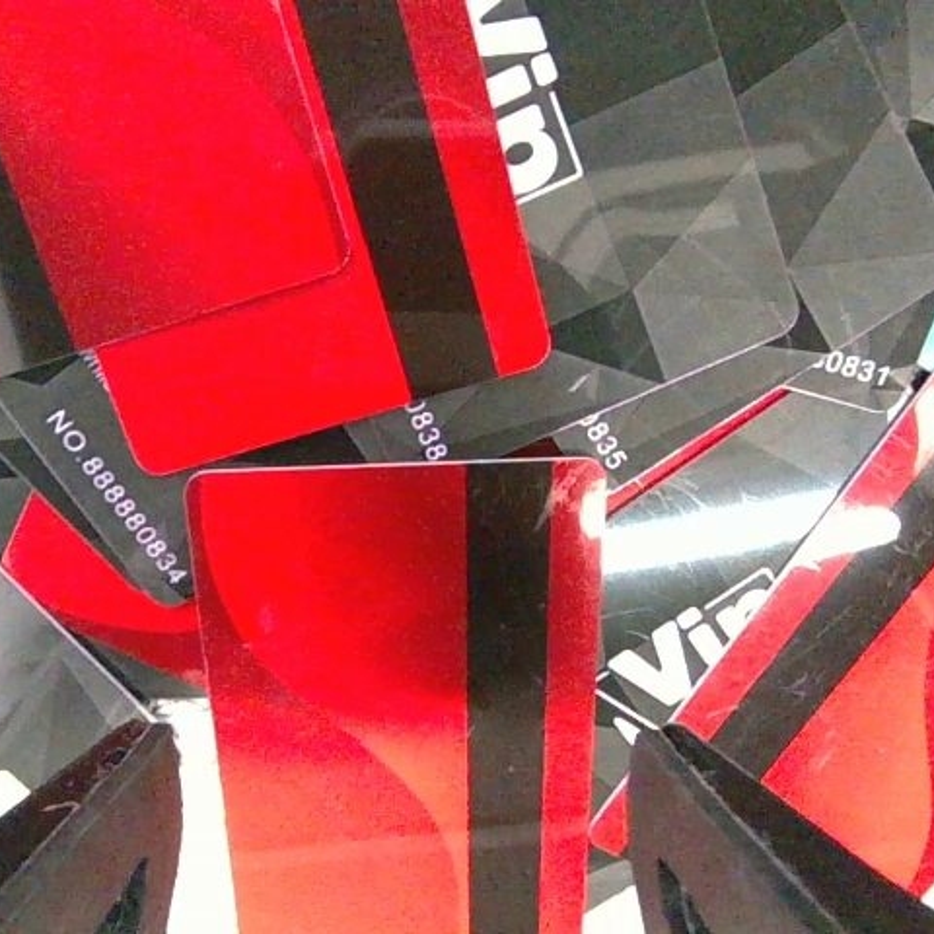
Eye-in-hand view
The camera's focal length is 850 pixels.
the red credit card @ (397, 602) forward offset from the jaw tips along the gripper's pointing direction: 1 inch.
